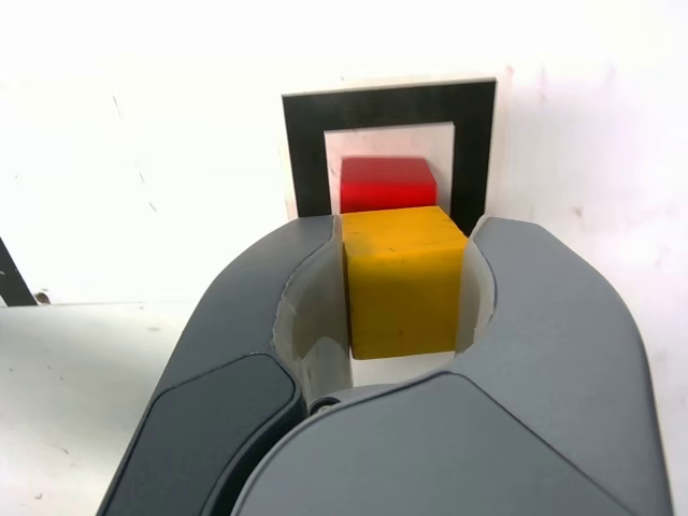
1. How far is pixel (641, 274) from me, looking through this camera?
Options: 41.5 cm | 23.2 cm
23.2 cm
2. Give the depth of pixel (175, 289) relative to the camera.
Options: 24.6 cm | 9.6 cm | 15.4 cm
24.6 cm
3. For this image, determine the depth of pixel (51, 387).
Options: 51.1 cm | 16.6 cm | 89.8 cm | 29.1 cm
29.1 cm
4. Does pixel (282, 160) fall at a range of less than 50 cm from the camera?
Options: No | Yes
Yes
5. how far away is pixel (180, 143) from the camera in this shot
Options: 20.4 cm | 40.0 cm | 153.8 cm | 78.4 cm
20.4 cm
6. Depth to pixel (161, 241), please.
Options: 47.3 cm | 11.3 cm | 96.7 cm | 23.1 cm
23.1 cm
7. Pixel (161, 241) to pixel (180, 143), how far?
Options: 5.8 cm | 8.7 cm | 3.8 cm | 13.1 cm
5.8 cm
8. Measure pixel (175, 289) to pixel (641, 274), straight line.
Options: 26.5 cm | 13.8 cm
26.5 cm
